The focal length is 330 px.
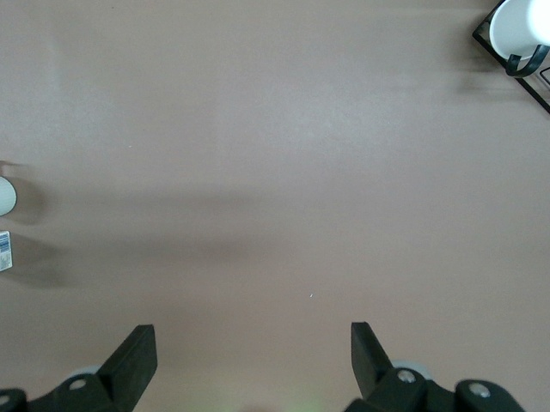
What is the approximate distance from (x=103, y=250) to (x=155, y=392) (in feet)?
1.056

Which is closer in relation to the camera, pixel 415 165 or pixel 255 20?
pixel 255 20

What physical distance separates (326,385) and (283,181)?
43.7 cm

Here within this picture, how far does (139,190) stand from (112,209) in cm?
6.6

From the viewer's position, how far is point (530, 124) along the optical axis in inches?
23.55

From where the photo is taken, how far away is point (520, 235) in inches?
24.95

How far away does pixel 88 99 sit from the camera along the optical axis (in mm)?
591

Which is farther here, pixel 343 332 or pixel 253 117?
pixel 343 332

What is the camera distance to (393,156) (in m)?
0.609

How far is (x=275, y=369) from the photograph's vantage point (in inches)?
26.90

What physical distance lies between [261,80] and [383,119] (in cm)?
22.9

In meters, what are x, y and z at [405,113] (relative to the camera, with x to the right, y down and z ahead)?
(0.230, -0.169, 0.595)

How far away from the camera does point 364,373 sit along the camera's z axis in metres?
0.126

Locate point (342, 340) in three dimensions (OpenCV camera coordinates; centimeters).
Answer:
(13.2, 27.0, 67.2)

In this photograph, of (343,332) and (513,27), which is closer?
(513,27)

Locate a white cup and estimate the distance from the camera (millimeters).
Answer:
[518,23], 464 millimeters

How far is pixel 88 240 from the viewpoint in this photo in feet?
2.087

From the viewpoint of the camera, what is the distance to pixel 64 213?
62.7 cm
